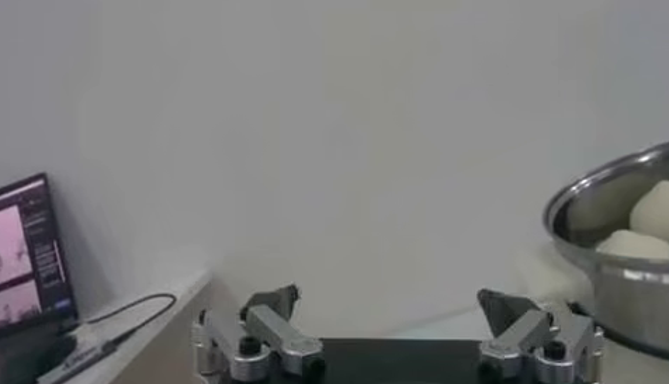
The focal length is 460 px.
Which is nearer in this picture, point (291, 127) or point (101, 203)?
point (291, 127)

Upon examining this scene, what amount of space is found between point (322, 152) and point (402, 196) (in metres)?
0.14

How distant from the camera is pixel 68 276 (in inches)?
30.92

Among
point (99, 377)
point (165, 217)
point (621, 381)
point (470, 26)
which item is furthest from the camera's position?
point (165, 217)

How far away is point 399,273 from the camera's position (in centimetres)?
75.3

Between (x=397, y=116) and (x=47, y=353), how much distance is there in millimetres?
551

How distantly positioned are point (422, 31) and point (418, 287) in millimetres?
402

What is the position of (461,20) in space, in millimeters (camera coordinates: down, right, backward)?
(-253, 189, -663)

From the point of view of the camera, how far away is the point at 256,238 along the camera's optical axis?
30.71 inches

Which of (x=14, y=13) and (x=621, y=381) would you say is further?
(x=14, y=13)

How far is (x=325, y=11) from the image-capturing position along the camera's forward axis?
0.69 m

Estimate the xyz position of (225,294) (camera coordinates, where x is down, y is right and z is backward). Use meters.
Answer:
(0.174, -0.183, -0.808)

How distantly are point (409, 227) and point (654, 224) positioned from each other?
0.37m

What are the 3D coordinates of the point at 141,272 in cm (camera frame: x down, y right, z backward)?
(13.7, -32.9, -82.4)

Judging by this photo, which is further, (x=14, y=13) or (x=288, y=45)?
(x=14, y=13)

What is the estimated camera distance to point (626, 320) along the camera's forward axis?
1.015 ft

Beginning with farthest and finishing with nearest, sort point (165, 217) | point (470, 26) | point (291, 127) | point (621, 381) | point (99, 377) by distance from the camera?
point (165, 217)
point (291, 127)
point (470, 26)
point (99, 377)
point (621, 381)

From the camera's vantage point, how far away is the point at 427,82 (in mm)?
688

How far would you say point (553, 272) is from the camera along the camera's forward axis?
0.36 m

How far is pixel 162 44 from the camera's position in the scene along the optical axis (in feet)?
2.43

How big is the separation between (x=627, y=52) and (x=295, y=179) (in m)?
0.53

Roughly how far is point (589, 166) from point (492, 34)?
248 millimetres

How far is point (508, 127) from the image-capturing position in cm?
68.1
